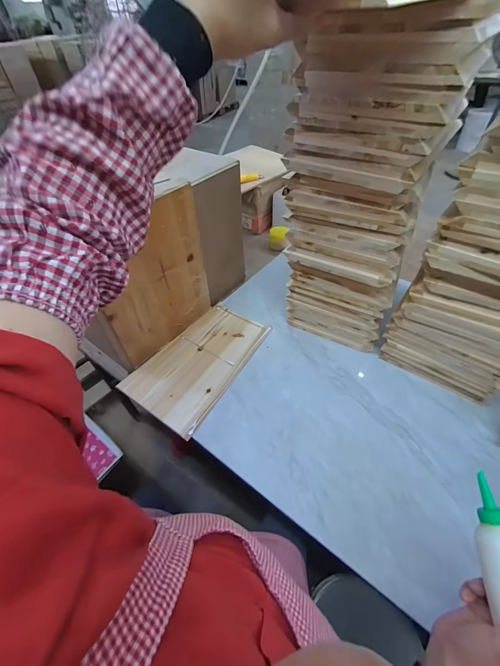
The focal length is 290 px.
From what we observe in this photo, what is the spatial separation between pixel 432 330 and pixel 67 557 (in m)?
0.668

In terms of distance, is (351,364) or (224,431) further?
(351,364)

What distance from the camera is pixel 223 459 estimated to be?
57.7cm

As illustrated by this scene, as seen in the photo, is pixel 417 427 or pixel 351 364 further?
pixel 351 364

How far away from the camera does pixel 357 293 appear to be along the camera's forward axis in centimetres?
64.6

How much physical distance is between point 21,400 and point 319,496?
522mm

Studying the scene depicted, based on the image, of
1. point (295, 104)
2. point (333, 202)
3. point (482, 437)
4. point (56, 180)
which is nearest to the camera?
point (56, 180)

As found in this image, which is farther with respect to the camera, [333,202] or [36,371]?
[333,202]

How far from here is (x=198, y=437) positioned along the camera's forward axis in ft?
2.012

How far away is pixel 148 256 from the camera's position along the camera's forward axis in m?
0.615

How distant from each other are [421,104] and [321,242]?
0.260m

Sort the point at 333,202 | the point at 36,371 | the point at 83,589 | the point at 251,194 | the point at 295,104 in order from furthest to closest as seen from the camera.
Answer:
the point at 251,194
the point at 333,202
the point at 295,104
the point at 36,371
the point at 83,589

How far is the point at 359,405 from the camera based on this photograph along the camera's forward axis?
2.122ft

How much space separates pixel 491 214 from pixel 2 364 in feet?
1.875

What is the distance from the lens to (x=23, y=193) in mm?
194

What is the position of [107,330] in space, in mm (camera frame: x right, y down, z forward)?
(-319, -6, 644)

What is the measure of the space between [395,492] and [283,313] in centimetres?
50.5

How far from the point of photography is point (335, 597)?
0.690 meters

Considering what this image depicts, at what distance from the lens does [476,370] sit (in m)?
0.595

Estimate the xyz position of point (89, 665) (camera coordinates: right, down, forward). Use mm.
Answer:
(-68, 140, 121)

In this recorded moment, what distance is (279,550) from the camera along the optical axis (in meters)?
0.602

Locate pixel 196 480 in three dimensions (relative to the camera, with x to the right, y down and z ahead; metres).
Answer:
(-0.215, 0.595, 1.162)

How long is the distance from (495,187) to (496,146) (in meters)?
0.050
